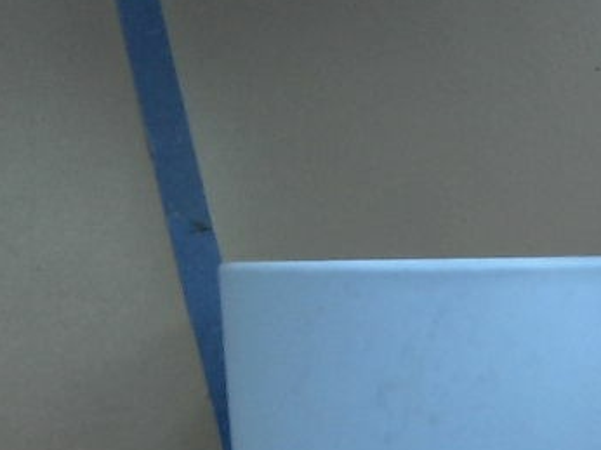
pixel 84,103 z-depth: 0.20 m
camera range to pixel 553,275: 0.15 m
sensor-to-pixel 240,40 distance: 0.20 m
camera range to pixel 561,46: 0.20 m
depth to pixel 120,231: 0.19 m
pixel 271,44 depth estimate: 0.20 m
